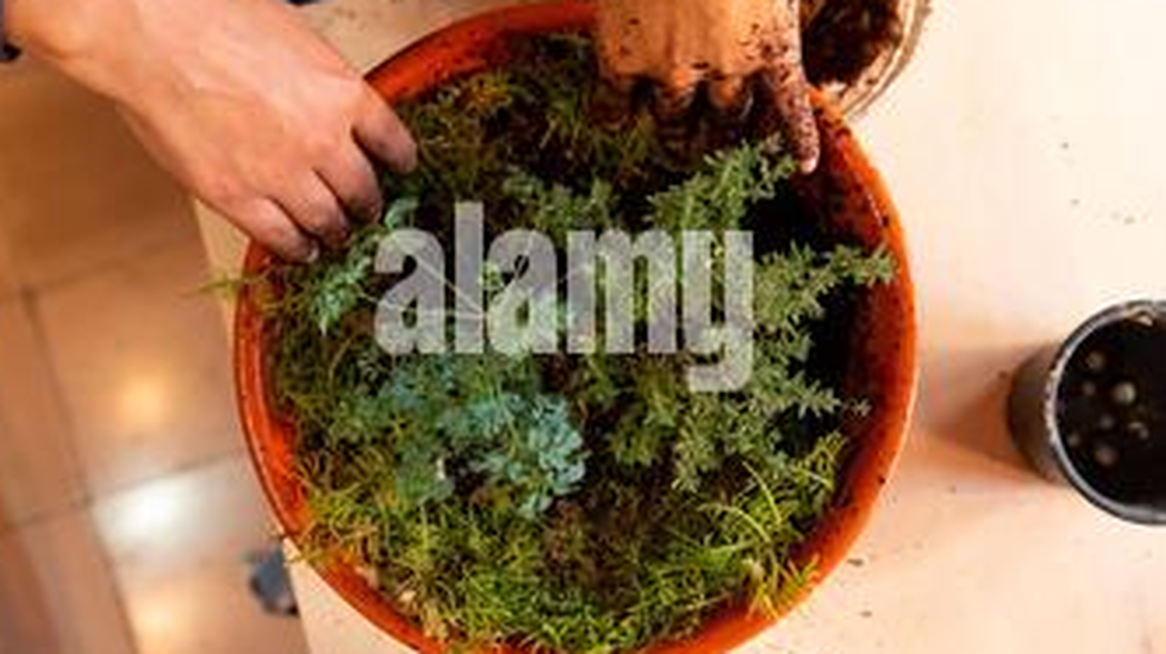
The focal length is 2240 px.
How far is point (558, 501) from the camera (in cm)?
98.7
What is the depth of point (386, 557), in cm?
96.9
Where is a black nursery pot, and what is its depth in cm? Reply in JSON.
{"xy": [1143, 414], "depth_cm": 107.4}
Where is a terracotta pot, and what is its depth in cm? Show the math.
Position in the image: (866, 372)
Opposite edges: (243, 400), (908, 351)
Size in pixels = √((908 − 243)² + (400 − 351)²) = 667 px
Real size ≈ 28.6 cm
Distance from the camera = focal length × real size / size in pixels = 2240 × 28.6 / 667 = 96.0 cm
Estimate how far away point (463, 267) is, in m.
0.966
